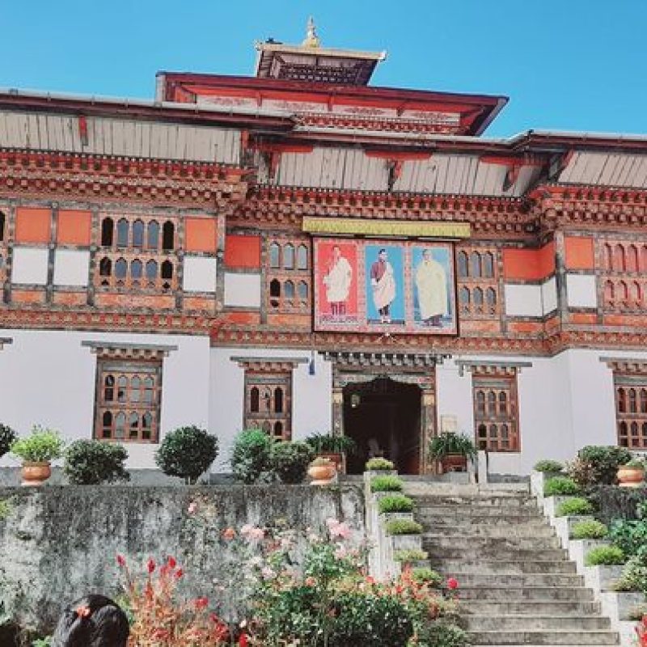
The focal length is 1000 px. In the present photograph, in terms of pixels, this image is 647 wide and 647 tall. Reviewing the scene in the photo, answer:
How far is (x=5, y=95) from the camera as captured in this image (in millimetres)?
21516

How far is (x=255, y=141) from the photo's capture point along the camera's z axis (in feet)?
77.0

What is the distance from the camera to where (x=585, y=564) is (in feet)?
51.5

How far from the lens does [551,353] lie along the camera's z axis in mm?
24250

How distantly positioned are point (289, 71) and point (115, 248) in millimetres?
11037

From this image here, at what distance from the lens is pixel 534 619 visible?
14.5m

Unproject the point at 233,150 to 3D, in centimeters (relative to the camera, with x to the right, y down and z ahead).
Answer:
(-208, -398, 2314)

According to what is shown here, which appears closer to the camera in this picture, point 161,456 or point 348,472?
point 161,456

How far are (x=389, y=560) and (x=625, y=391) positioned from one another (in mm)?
10625

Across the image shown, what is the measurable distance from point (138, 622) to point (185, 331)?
11.3m

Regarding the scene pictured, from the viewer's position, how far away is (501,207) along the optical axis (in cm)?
2481

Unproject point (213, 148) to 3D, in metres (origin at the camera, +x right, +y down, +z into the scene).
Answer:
(-2.51, -4.02, 23.00)

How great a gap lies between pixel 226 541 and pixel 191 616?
2041 millimetres

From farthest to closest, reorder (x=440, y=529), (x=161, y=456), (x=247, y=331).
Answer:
(x=247, y=331) > (x=161, y=456) > (x=440, y=529)

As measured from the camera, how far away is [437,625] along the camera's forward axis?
1306 centimetres

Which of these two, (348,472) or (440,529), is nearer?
(440,529)

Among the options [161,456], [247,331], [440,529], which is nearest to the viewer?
[440,529]

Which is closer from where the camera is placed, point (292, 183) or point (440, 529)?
point (440, 529)

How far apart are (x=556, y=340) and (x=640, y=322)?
2080 mm

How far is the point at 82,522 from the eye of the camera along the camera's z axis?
16.2 m

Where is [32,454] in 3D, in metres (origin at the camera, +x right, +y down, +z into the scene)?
(-5.16, 2.33, 17.81)

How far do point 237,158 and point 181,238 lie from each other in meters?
2.29

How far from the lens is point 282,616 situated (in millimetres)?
11859
